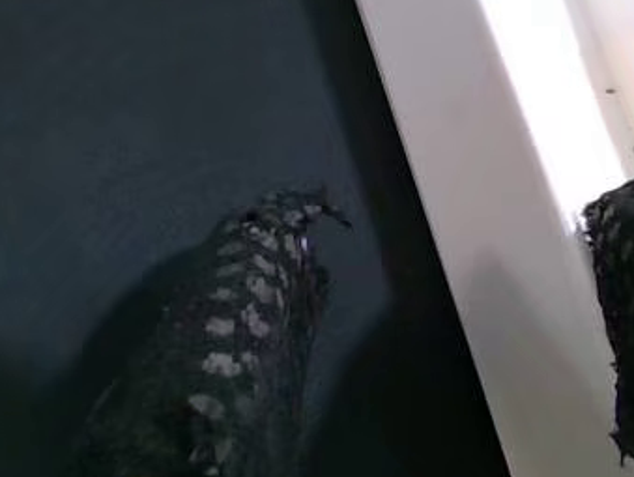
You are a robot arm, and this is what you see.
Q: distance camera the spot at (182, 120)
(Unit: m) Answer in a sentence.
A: The depth of the spot at (182, 120) is 0.13 metres.
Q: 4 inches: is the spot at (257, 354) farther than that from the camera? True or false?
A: False.
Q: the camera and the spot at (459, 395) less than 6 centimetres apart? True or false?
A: False.
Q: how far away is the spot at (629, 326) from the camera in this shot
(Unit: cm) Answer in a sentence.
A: The z-distance from the camera to the spot at (629, 326) is 8 centimetres.
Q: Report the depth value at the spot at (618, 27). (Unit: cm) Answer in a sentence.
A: In this image, the depth of the spot at (618, 27) is roughly 19 centimetres.
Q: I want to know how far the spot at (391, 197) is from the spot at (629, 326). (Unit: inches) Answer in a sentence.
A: The vector from the spot at (391, 197) to the spot at (629, 326) has a length of 3 inches.
